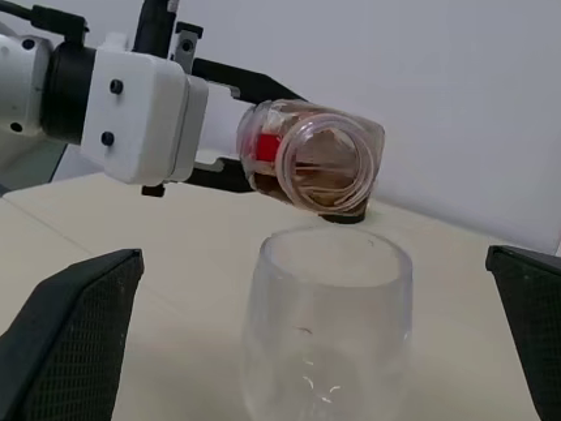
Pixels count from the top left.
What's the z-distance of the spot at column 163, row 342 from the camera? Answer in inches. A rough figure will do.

Roughly 16 in from the viewpoint.

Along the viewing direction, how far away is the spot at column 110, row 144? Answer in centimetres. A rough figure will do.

I'd estimate 19 cm.

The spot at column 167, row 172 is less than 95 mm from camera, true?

Nope.

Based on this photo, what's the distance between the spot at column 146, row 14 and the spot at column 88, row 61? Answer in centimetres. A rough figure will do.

I get 5 cm.

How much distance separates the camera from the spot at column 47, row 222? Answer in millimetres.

Close to 592 mm.

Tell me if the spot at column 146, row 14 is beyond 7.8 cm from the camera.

Yep.

